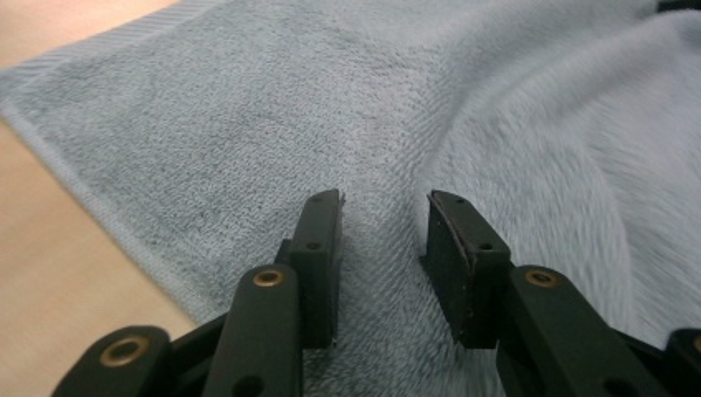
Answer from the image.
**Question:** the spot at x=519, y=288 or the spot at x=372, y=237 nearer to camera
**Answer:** the spot at x=519, y=288

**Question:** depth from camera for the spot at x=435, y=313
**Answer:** ~9.5 cm

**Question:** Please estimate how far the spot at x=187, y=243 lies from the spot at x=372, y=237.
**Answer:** ~5.4 cm

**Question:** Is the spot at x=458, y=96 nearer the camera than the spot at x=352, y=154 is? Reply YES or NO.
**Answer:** NO

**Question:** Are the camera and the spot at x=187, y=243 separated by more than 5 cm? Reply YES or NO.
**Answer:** YES

